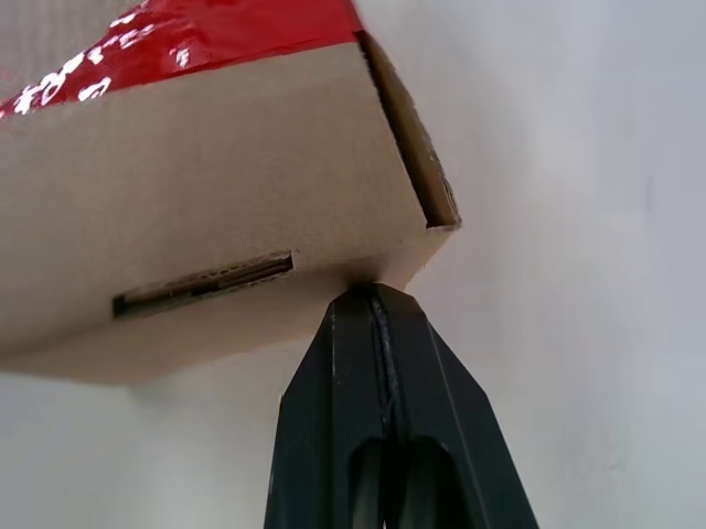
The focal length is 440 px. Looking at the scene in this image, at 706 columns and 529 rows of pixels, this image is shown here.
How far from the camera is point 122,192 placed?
0.259 feet

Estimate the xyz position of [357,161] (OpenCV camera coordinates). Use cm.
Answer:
(0.2, -1.9, 8.2)

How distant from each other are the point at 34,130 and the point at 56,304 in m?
0.04

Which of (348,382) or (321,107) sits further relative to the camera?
(321,107)

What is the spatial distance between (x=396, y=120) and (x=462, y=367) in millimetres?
53

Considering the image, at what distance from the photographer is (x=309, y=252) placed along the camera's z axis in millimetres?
77

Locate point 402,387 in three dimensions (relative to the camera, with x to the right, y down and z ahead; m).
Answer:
(0.008, 0.018, 0.062)

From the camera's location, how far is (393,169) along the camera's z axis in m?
0.08

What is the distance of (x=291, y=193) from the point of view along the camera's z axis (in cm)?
8.0

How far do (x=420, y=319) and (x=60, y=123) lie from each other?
3.08 inches

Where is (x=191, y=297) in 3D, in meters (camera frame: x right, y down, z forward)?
(-0.027, 0.006, 0.076)

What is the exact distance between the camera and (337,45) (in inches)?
3.54

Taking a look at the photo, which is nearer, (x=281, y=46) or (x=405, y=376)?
(x=405, y=376)

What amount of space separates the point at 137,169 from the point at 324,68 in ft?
0.14

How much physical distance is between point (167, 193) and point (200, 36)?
0.141 ft

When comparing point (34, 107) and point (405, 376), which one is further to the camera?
point (34, 107)

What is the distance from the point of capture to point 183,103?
0.280 feet

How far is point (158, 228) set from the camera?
0.08 meters

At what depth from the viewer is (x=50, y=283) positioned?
73mm

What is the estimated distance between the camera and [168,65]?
0.310ft

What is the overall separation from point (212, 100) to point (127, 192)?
0.96 inches
